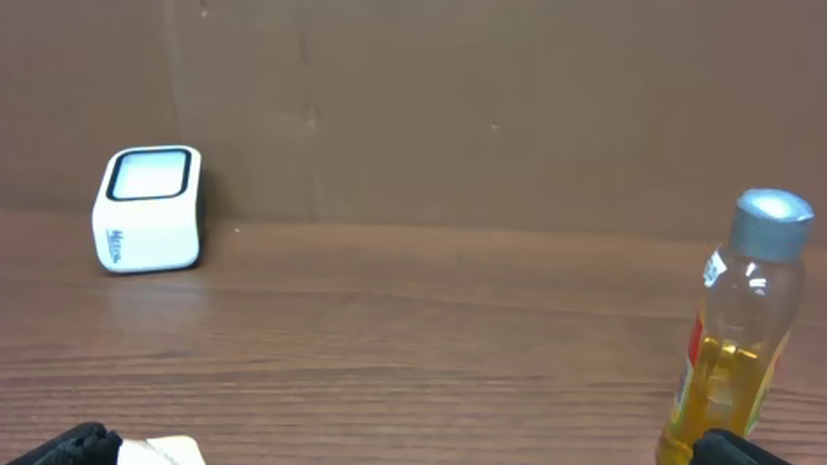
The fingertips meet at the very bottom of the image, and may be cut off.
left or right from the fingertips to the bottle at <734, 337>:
Right.
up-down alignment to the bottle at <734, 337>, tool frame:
Down: 8.4 centimetres.
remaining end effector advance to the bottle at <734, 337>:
16.2 centimetres.
